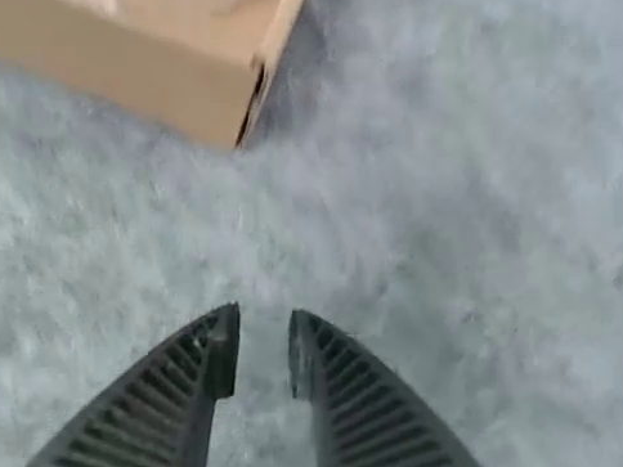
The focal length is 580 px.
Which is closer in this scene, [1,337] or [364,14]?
[1,337]

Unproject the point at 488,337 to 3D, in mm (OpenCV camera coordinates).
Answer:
(58, 34, 192)

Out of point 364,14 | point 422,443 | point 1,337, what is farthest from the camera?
point 364,14

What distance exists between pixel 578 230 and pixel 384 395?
140 mm

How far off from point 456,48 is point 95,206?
5.83 inches

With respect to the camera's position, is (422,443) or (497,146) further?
(497,146)

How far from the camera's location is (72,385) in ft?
0.528

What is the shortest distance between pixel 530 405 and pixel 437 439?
0.357ft

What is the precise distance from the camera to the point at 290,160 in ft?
0.649

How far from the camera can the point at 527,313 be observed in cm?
19.8

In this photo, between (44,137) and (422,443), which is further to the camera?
(44,137)

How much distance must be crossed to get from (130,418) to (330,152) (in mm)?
127

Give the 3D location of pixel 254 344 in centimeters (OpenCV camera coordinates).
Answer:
(-1.7, 3.4, 17.5)

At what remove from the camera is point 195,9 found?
19.7 centimetres

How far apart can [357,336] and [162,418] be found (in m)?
0.095

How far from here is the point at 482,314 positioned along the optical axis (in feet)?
0.638

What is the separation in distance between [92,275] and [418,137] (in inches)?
4.78

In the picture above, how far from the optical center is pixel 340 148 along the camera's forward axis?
20.3 cm

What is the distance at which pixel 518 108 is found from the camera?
226 millimetres

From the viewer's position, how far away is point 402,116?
21.3 centimetres

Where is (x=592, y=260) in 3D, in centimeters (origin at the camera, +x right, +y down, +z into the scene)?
(10.1, 1.0, 21.1)

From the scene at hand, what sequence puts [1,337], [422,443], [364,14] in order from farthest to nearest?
[364,14], [1,337], [422,443]

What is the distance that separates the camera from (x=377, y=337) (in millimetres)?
184
